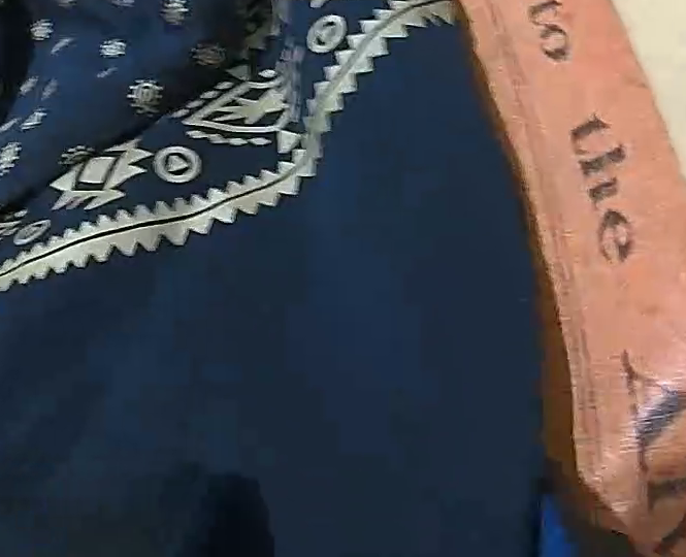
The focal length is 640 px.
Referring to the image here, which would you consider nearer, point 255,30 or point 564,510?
point 564,510

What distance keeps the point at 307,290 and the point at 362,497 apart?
0.162ft

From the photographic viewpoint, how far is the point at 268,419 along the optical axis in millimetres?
135

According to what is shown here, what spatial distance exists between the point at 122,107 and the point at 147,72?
0.043ft

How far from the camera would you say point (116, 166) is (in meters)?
0.180

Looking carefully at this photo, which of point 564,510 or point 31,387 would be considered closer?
point 564,510

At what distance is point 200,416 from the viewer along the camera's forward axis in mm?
138

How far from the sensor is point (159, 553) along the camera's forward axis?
3.68 inches

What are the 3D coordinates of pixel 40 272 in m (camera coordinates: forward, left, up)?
(0.163, 0.084, 0.002)

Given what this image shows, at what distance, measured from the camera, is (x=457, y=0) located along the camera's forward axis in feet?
0.586

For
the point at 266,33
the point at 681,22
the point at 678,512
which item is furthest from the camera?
the point at 266,33

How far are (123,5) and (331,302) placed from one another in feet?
0.447

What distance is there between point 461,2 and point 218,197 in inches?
3.66

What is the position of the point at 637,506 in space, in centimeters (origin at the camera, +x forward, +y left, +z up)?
(10.2, -5.4, -4.1)

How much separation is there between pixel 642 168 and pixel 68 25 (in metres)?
0.198

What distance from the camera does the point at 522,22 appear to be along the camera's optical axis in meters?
0.164

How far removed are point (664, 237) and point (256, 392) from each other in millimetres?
95

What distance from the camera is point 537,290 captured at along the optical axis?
0.431ft

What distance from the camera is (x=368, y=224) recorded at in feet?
0.472

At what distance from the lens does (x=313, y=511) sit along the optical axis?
122mm

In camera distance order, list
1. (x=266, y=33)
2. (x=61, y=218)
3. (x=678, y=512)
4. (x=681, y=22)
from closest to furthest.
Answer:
(x=678, y=512) → (x=681, y=22) → (x=61, y=218) → (x=266, y=33)

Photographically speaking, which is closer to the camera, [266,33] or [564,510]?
[564,510]

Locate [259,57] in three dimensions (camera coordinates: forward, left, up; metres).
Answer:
(0.195, 0.027, 0.071)
